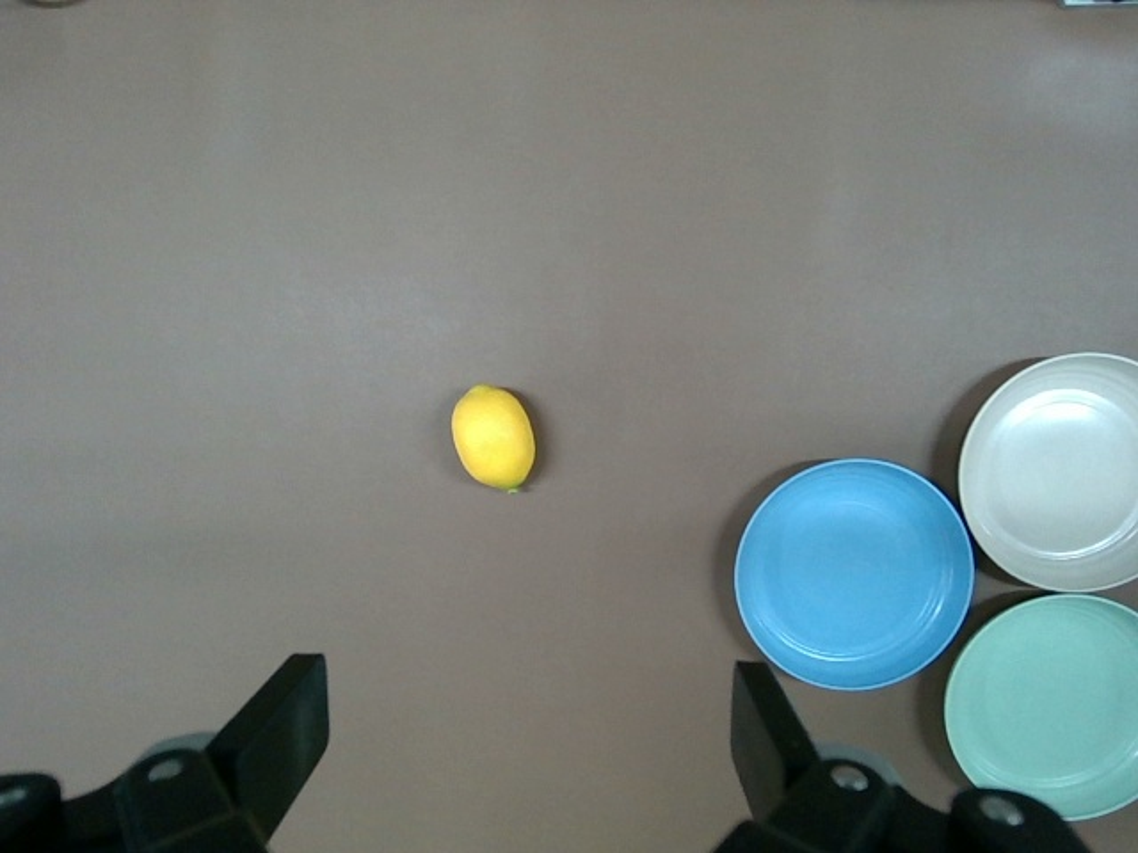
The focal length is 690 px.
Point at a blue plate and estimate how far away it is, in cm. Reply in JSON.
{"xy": [856, 574], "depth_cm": 58.7}
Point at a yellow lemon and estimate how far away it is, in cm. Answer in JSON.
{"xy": [495, 438], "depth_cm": 54.2}
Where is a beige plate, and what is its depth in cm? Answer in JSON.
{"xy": [1058, 473], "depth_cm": 57.3}
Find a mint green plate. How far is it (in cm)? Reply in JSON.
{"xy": [1048, 702], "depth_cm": 58.3}
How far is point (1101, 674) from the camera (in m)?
0.579
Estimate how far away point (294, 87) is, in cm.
58.4
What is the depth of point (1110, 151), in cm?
56.1
